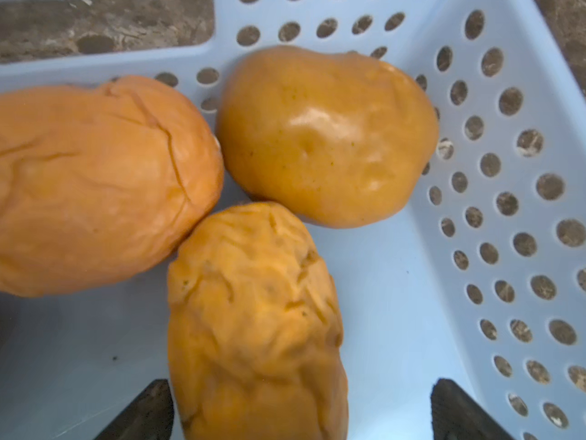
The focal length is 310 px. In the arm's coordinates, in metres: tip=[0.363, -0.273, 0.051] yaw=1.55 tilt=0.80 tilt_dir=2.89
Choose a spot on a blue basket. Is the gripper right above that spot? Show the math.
Blue basket: pixel (532, 234)
Going straight down, the gripper lands at: (302, 396)
Gap right in the image ≈ 0.073 m
Gap up in the image ≈ 0.048 m
Image right, in the arm's axes = (cos(yaw), sin(yaw)) = (cos(1.55), sin(1.55)) = (0.021, 1.000)
Image up, in the arm's axes = (-sin(yaw), cos(yaw)) = (-1.000, 0.021)
Move = gap right × image right + gap up × image up = 0.073 × (0.021, 1.000) + 0.048 × (-1.000, 0.021) = (-0.046, 0.074) m
Target = tip + move = (0.363, -0.273) + (-0.046, 0.074) = (0.317, -0.199) m
Distance to move = √((-0.046)² + 0.074²) = 0.087 m
Lined up (within 0.02 m)? 0.087 ≥ 0.02, so no
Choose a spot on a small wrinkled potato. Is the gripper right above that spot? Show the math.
Small wrinkled potato: pixel (256, 330)
Going straight down, the gripper lands at: (302, 396)
Gap right in the image ≈ -0.016 m
Gap up in the image ≈ 0.019 m
Image right, in the arm's axes = (cos(yaw), sin(yaw)) = (cos(1.55), sin(1.55)) = (0.021, 1.000)
Image up, in the arm's axes = (-sin(yaw), cos(yaw)) = (-1.000, 0.021)
Move = gap right × image right + gap up × image up = -0.016 × (0.021, 1.000) + 0.019 × (-1.000, 0.021) = (-0.019, -0.016) m
Target = tip + move = (0.363, -0.273) + (-0.019, -0.016) = (0.344, -0.289) m
Distance to move = √((-0.019)² + (-0.016)²) = 0.025 m
Lined up (within 0.02 m)? 0.025 ≥ 0.02, so no
